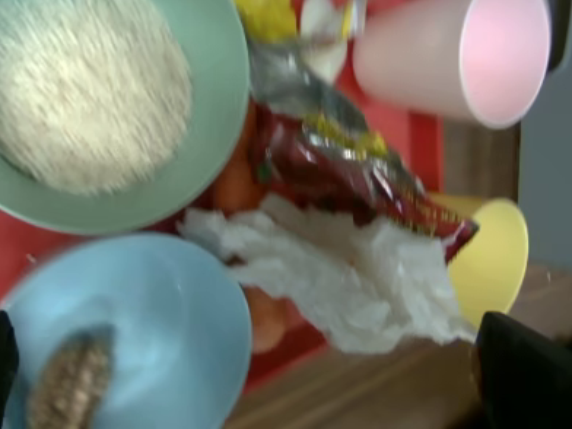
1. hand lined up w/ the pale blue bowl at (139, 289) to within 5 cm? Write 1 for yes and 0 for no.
0
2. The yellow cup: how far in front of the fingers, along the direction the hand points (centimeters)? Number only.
15.8
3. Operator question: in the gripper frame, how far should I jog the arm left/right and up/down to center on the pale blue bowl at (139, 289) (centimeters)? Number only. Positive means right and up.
[-5.4, -8.6]
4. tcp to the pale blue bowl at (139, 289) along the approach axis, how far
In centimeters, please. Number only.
11.4
